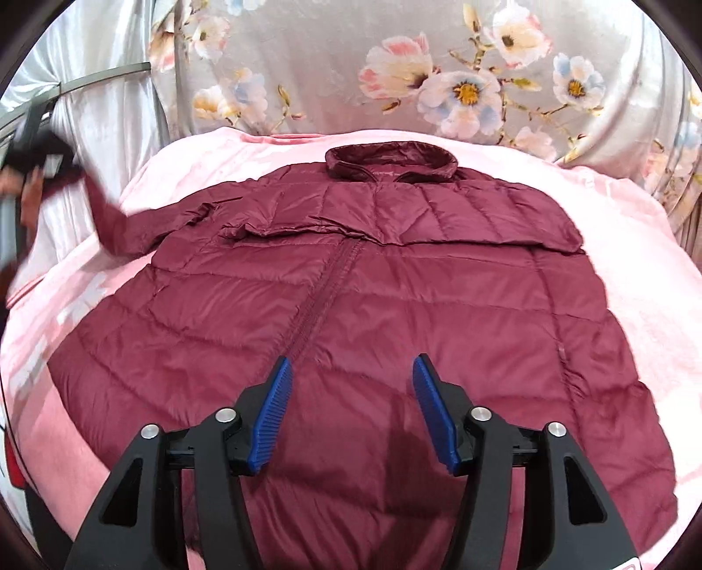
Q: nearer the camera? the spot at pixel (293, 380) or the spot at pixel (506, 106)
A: The spot at pixel (293, 380)
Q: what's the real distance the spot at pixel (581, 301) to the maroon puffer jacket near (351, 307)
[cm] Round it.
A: 19 cm
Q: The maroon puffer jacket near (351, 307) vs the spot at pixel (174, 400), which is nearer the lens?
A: The spot at pixel (174, 400)
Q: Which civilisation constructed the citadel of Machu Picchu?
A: The citadel of Machu Picchu was constructed by the Inca civilisation.
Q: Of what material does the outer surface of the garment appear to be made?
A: It appears to be made of a smooth, slightly shiny synthetic fabric, such as nylon or polyester.
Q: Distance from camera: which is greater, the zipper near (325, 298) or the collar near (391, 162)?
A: The collar
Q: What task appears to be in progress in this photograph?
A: Arranging or folding a garment
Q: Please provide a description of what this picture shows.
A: A maroon quilted jacket lies spread out on a pink cloth in front of grey floral fabric, with a gripper's two blue-padded jaws in the foreground and another device at the left near one sleeve.
